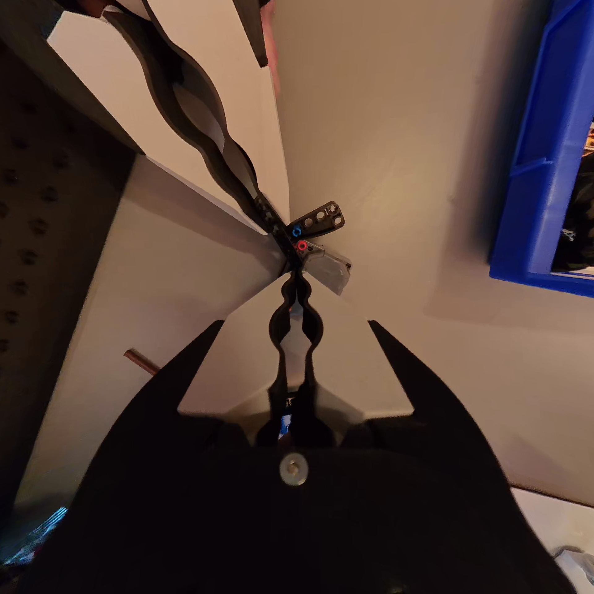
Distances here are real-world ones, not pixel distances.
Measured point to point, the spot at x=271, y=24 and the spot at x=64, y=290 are 222 millimetres apart.
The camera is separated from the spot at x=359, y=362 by 78 millimetres.
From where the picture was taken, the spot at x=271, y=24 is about 159 millimetres away.
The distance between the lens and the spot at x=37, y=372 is 181 millimetres.
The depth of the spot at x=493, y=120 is 171 millimetres.
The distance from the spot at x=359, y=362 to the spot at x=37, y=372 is 235 millimetres.
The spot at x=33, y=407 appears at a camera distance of 189 millimetres.
